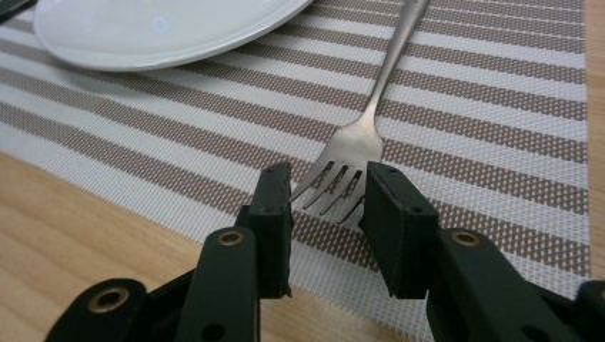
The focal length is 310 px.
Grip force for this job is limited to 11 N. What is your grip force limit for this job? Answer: 11 N
How far from the camera would you say the fork @ (x=360, y=140) is? Answer: Approximately 12 cm.
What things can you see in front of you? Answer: A fork, a white plate, a striped placemat and a wooden surface.
Determine whether the spot at (x=480, y=251) or the striped placemat @ (x=500, y=107) is closer to the camera. Answer: The spot at (x=480, y=251) sits closer.
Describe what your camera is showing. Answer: My black gripper fingers are open around the tines of a metal fork, which lies on a striped placemat on a wooden surface near a white plate.
